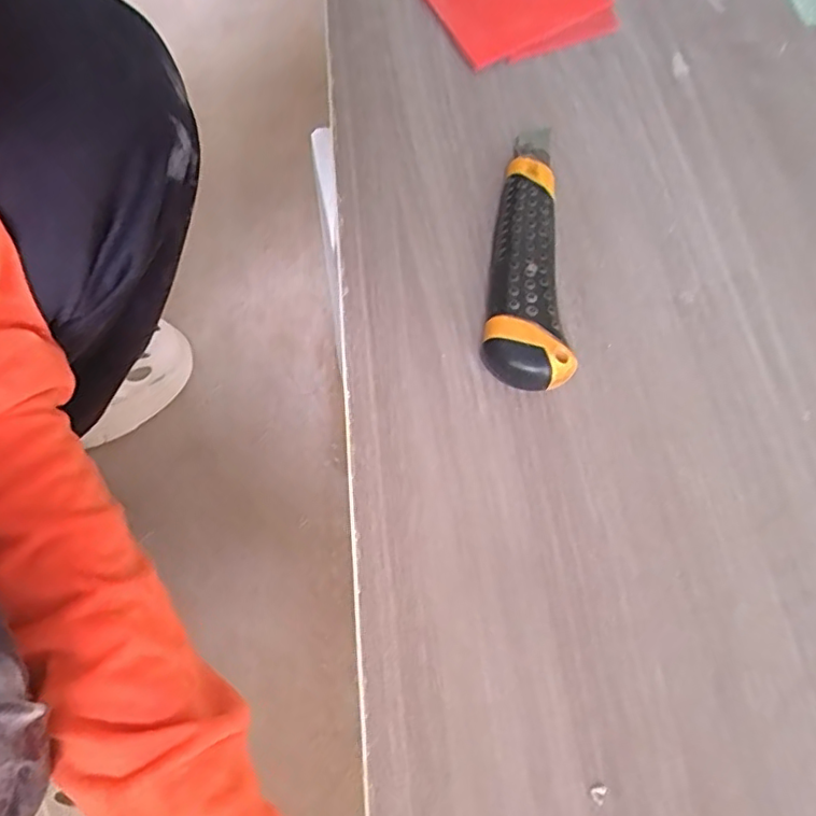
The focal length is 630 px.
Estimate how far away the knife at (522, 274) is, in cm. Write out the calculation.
Edges: (519, 136), (549, 390)
Real size across the line of sight ~ 13.2 cm
Size in the image = sqrt((549 - 519)**2 + (390 - 136)**2) = 256 px
Distance from the camera = focal length * real size / size in the image = 630 * 13.2 / 256 = 32.5 cm
